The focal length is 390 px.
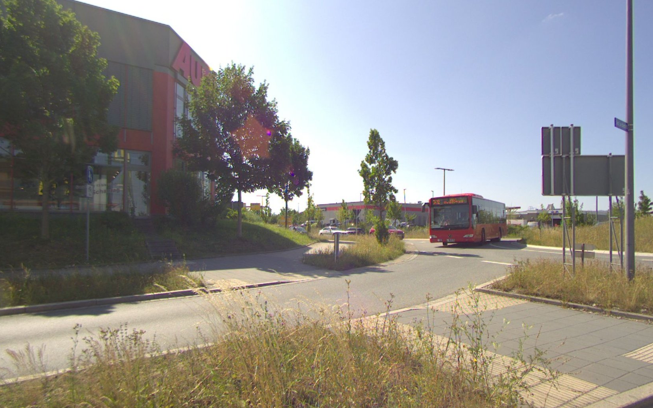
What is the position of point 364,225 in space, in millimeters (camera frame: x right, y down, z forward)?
(6447, 3544, 67681)

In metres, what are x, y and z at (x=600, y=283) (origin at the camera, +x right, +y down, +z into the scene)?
(4.71, 1.32, 6.79)

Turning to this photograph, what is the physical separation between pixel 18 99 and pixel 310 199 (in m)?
33.4

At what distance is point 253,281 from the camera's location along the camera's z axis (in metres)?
9.54

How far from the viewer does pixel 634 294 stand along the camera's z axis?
6.38 metres

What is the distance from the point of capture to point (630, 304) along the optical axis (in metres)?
6.16

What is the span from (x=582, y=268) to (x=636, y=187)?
6992 cm

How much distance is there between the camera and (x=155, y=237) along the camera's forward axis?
50.8 ft

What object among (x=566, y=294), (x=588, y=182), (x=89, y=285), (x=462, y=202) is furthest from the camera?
(x=462, y=202)

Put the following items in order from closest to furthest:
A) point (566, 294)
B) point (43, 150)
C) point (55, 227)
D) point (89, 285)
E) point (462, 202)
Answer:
point (566, 294) < point (89, 285) < point (43, 150) < point (55, 227) < point (462, 202)

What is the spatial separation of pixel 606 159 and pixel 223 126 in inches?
528

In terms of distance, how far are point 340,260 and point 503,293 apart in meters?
6.54

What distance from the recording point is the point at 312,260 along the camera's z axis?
13102mm

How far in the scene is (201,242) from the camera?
1670 cm

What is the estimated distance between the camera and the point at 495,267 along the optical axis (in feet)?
38.1

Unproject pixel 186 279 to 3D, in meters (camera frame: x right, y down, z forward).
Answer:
(-3.27, 1.70, 8.98)

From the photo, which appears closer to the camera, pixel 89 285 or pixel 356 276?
pixel 89 285

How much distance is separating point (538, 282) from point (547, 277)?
746 mm

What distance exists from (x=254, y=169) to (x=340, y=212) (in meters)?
62.7

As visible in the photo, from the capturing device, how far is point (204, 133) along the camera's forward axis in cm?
1663

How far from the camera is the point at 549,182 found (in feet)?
29.9

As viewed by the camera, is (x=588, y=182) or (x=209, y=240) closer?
(x=588, y=182)

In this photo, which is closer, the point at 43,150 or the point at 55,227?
the point at 43,150
